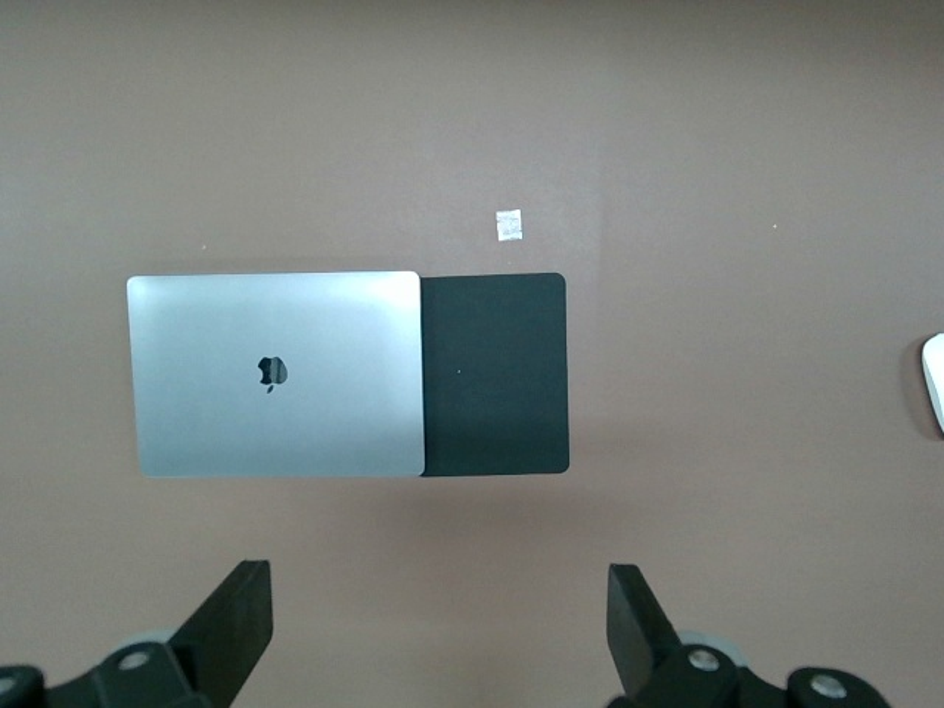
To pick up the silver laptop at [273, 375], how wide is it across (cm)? around 20.7 cm
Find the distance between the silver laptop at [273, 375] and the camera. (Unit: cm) around 58.3 cm
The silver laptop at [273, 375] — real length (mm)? around 300 mm
